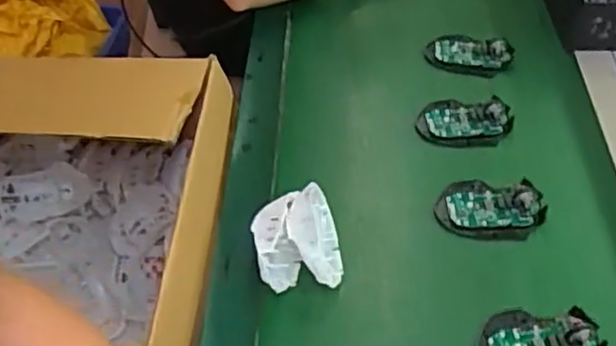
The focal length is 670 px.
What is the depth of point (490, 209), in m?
0.717
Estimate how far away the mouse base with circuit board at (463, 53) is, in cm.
90.4
